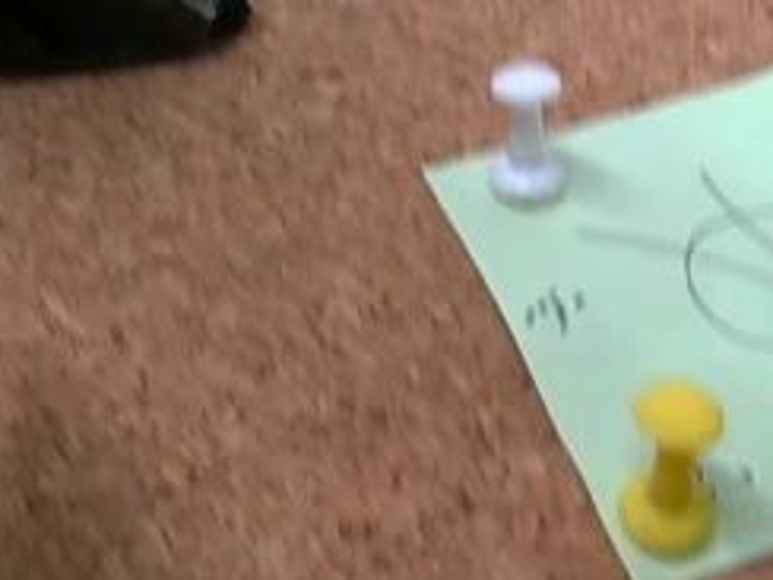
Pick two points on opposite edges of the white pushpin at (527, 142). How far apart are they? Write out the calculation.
True size ≈ 1.5 cm
Endpoints: (527, 61), (527, 204)
Apparent size = 204 − 61 = 143 px
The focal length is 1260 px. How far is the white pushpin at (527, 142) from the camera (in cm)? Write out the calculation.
Depth = focal length × true size / apparent size = 1260 × 1.5 / 143 = 13.2 cm
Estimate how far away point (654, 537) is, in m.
0.100
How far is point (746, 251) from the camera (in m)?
0.120
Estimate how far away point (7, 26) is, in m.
0.145
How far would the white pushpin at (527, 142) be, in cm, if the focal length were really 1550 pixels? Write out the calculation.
Depth = focal length × true size / apparent size = 1550 × 1.5 / 143 = 16.3 cm
